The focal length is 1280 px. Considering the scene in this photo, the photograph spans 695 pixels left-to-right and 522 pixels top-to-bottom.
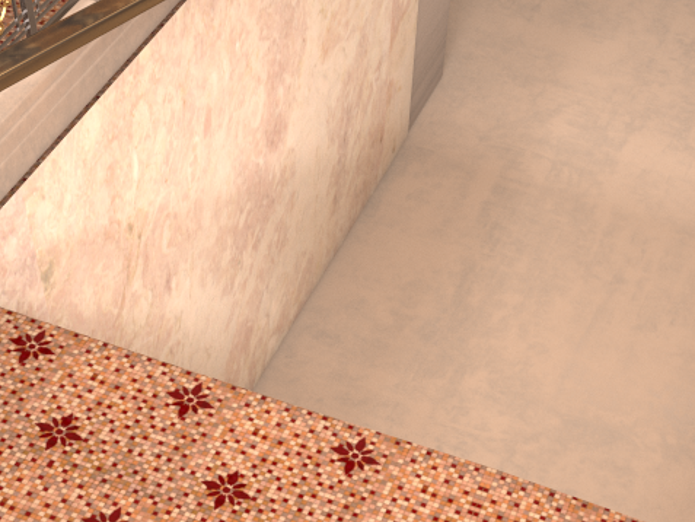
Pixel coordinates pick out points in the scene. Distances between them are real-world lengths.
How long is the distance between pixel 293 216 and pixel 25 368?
3.83 meters

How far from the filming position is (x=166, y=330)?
21.3 ft

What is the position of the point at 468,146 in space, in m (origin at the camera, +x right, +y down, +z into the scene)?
(0.92, -0.85, 9.93)

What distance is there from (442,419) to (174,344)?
80.8 inches

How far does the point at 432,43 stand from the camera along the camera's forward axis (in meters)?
9.93

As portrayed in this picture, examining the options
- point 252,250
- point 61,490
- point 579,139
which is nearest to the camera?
point 61,490

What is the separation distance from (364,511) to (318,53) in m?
4.16

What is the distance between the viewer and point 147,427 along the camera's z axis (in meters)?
4.04

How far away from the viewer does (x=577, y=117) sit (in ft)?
33.6

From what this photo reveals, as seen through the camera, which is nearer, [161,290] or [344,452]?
[344,452]

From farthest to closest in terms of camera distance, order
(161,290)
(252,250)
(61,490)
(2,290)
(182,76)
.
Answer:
(252,250), (161,290), (182,76), (2,290), (61,490)

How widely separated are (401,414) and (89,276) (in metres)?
2.95

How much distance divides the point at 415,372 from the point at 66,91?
377 cm

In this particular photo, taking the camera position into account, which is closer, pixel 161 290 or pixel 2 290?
pixel 2 290

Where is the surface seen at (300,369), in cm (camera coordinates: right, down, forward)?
(-30, 69, 823)

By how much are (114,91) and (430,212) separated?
4.33m

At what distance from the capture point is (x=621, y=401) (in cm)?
812

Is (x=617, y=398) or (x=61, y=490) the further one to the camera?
(x=617, y=398)

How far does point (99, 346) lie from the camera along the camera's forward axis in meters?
4.28

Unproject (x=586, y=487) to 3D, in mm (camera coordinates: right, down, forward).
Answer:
(1444, 1358, 7601)

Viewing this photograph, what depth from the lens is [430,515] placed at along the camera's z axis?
3816mm

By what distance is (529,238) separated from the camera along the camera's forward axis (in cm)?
920

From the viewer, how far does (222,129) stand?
255 inches
